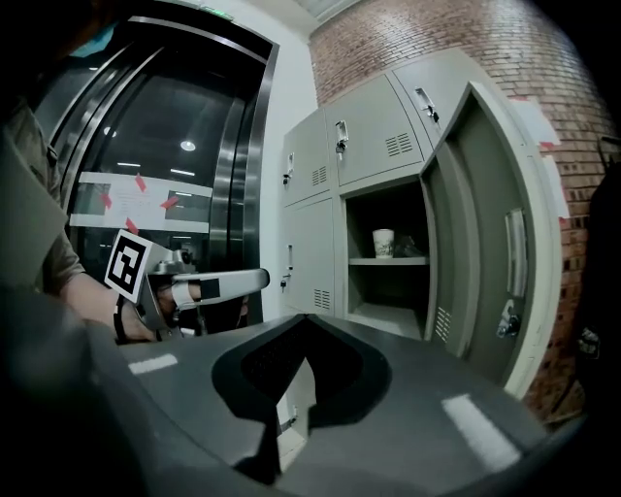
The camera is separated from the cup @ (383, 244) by 42 cm.
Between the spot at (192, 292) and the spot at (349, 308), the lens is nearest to the spot at (192, 292).
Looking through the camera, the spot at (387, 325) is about 40 cm away.
